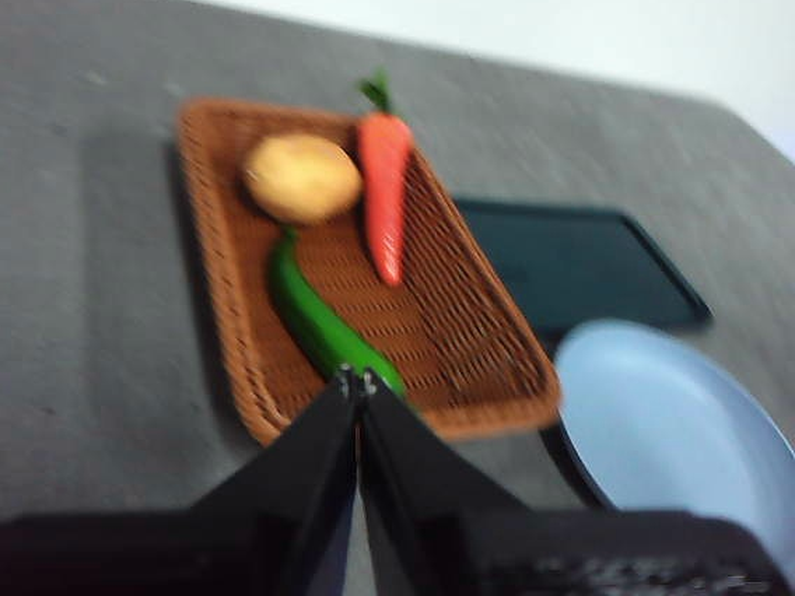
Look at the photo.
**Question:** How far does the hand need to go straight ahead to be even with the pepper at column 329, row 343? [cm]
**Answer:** 22.0 centimetres.

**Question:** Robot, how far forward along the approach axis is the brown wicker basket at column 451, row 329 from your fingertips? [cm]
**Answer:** 27.7 centimetres.

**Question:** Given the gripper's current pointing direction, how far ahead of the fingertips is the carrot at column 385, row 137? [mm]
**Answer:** 382 millimetres.

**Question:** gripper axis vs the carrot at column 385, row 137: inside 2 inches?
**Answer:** Yep.

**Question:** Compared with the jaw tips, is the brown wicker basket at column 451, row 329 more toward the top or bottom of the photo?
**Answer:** Top.

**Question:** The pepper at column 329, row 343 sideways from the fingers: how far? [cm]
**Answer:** 1.7 centimetres left.

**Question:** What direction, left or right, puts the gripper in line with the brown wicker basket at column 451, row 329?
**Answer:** Right.

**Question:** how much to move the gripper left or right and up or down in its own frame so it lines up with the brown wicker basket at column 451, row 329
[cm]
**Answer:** 6.1 centimetres right, 12.0 centimetres down.

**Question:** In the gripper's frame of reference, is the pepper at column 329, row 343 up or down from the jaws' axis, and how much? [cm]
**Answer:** 10.1 centimetres down.

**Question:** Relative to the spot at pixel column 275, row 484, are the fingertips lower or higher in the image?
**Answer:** Higher.

